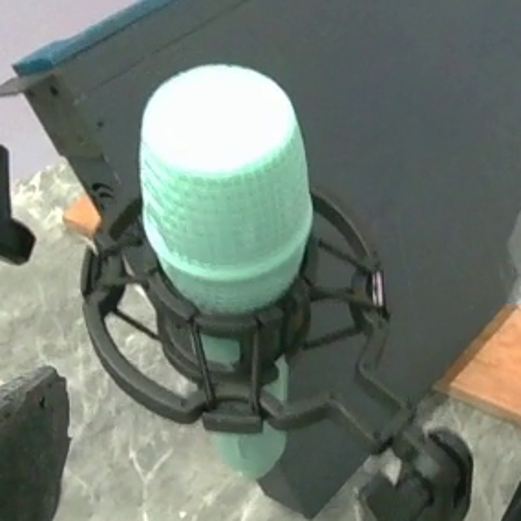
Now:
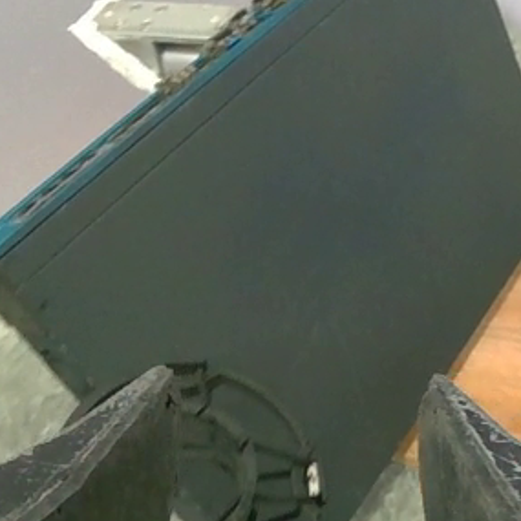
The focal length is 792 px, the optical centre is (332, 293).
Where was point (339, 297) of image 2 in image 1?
[403, 196]
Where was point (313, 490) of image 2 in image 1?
[377, 301]
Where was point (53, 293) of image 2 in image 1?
[113, 113]
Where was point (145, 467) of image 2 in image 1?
on the gripper
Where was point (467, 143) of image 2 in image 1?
out of view
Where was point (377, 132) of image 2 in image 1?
[462, 33]
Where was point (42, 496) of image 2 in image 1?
on the gripper
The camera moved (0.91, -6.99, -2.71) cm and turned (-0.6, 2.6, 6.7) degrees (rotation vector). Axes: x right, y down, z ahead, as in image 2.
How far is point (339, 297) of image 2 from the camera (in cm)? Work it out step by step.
In image 1: (403, 196)
Lens distortion: small
With the camera's turn undone = (403, 196) rotated by (0.6, -2.6, -6.7) degrees = (355, 182)
Parallax in y = 182 - 297 = -115 px
Pixels from centre = 182 - 293 = -111 px
Depth = (focal length * move down - pixels from centre * move ahead) / parallax = (792 * (-6.99) - (-111) * (-2.71)) / (-115) = (-5536.08 - 300.81) / (-115) = -5836.89 / (-115) = 50.8 cm
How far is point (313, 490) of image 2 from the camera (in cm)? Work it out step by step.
In image 1: (377, 301)
Lens distortion: small
With the camera's turn undone = (377, 301) rotated by (0.6, -2.6, -6.7) degrees = (341, 290)
Parallax in y = 290 - 490 = -200 px
Pixels from centre = 290 - 293 = -3 px
Depth = (focal length * move down - pixels from centre * move ahead) / parallax = (792 * (-6.99) - (-3) * (-2.71)) / (-200) = (-5536.08 - 8.13) / (-200) = -5544.21 / (-200) = 27.7 cm
